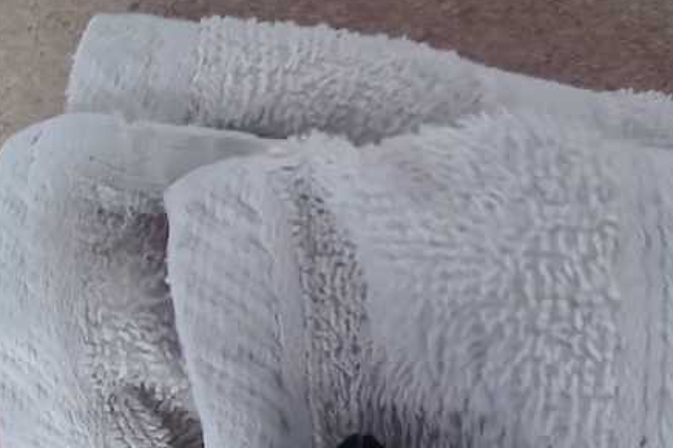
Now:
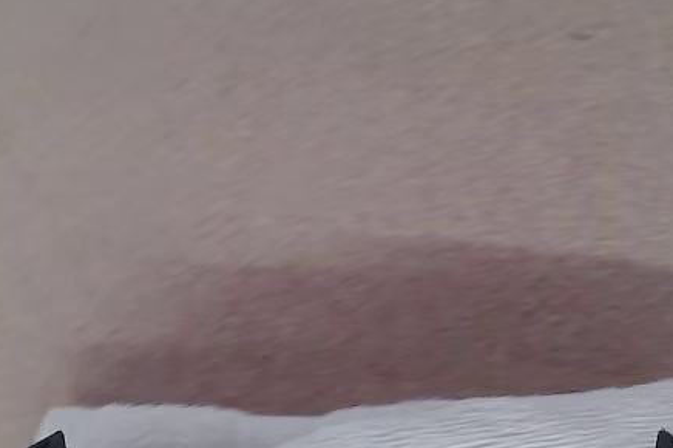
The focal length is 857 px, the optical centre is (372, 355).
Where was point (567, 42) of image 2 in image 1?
out of view
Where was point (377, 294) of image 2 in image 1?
out of view
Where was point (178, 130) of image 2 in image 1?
out of view
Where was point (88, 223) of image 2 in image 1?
out of view
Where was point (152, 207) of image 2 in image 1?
out of view
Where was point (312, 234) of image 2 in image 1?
out of view
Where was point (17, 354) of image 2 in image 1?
out of view
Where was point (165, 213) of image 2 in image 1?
out of view
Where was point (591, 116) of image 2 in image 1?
out of view
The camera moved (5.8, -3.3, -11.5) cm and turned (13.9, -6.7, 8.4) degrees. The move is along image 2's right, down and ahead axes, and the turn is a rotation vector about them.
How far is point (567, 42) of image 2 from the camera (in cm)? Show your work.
In image 1: out of view, so can't triangulate
Depth ~ 27.5 cm
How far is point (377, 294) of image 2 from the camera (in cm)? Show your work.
In image 1: out of view, so can't triangulate
Depth ~ 27.0 cm
